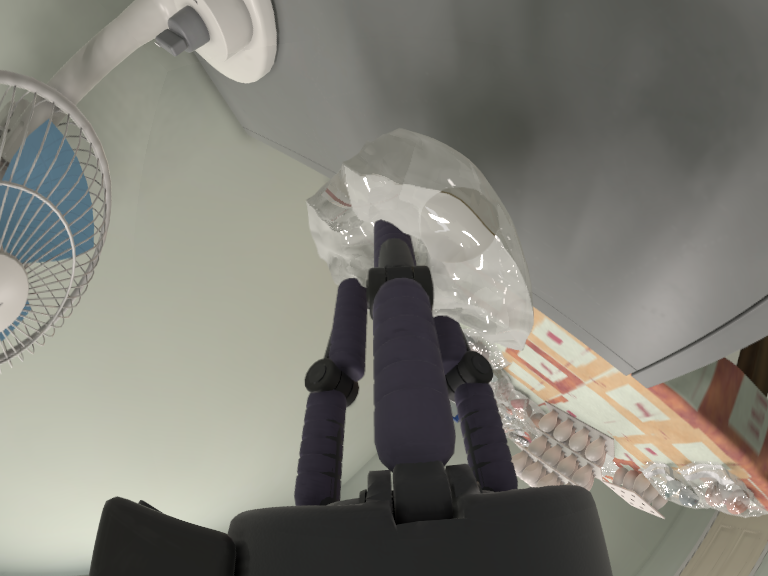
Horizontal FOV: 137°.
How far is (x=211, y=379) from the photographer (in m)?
0.652

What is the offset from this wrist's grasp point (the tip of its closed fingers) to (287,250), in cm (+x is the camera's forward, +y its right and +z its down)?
(49.3, -19.9, -7.5)

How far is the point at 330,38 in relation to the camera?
13.3cm

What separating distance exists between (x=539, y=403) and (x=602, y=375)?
396mm

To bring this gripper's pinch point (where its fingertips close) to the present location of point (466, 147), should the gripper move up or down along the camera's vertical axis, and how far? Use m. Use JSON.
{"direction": "up", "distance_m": 0.066}

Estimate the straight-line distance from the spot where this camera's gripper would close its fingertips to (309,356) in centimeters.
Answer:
84.5

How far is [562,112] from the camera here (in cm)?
8.7

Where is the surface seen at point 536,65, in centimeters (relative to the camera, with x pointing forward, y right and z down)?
(7.9, 5.0, -7.3)

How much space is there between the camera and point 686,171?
0.205ft

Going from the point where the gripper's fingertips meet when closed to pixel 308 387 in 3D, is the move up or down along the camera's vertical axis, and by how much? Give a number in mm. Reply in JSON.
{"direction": "down", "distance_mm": 35}

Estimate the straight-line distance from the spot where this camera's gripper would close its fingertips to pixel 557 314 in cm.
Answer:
12.9

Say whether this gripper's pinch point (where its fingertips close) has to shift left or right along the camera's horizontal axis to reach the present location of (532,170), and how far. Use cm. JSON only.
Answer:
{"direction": "right", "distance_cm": 5.9}

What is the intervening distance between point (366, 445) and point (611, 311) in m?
2.465

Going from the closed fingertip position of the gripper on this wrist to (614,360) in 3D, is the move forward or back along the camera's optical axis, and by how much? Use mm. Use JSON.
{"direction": "forward", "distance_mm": 41}

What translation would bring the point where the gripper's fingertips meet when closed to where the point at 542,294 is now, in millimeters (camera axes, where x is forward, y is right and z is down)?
(59, 98, 5)

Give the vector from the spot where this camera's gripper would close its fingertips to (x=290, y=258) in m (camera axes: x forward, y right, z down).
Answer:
(0.512, -0.198, -0.060)

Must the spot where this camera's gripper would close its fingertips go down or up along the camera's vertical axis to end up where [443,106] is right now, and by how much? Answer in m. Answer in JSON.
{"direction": "up", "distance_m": 0.081}

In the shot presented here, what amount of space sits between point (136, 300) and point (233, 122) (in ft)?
1.056

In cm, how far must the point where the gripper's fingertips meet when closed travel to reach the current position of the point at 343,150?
15.9

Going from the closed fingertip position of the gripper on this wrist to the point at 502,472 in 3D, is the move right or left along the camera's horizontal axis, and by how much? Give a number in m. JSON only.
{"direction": "right", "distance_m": 0.030}
